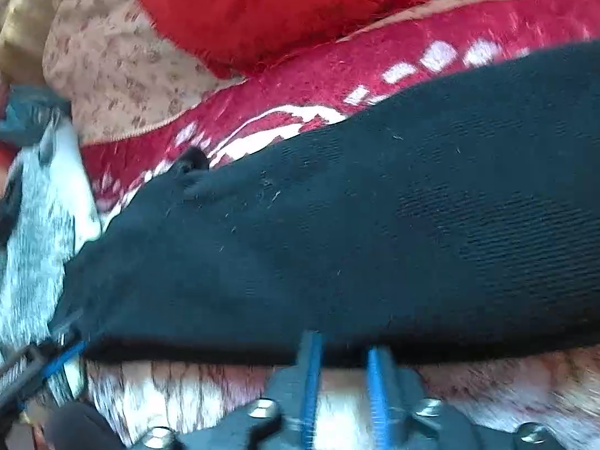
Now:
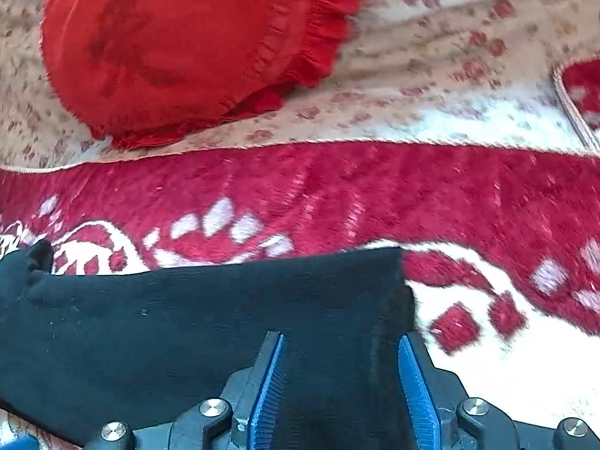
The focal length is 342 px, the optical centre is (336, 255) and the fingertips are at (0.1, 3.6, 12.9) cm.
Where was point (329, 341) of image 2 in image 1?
out of view
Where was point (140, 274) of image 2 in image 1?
[369, 110]
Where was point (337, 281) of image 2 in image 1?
out of view
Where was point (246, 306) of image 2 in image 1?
[543, 88]
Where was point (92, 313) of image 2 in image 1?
[297, 176]
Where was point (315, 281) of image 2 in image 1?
out of view
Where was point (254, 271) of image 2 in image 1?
[534, 62]
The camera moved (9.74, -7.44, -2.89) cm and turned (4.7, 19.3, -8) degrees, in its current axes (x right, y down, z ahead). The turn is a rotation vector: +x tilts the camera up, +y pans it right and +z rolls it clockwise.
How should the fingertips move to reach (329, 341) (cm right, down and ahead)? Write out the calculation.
In image 1: out of view, so can't triangulate
Estimated depth ≈ 14.5 cm
Right of the camera = (x − centre x) × depth ÷ focal length = (329 − 336) × 14.5 ÷ 342 = -0.3 cm
Down from the camera = (y − centre y) × depth ÷ focal length = (341 − 255) × 14.5 ÷ 342 = 3.6 cm
Offset = (right, down, depth) − fingertips = (-0.3, 3.6, 14.5) − (0.1, 3.6, 12.9) = (-0.4, 0.0, 1.6) cm
Between the fingers? no
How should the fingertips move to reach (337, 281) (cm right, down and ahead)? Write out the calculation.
In image 1: out of view, so can't triangulate
Estimated depth ≈ 15.7 cm
Right of the camera = (x − centre x) × depth ÷ focal length = (337 − 336) × 15.7 ÷ 342 = 0.0 cm
Down from the camera = (y − centre y) × depth ÷ focal length = (281 − 255) × 15.7 ÷ 342 = 1.2 cm
Offset = (right, down, depth) − fingertips = (0.0, 1.2, 15.7) − (0.1, 3.6, 12.9) = (-0.1, -2.4, 2.8) cm
Between the fingers? no
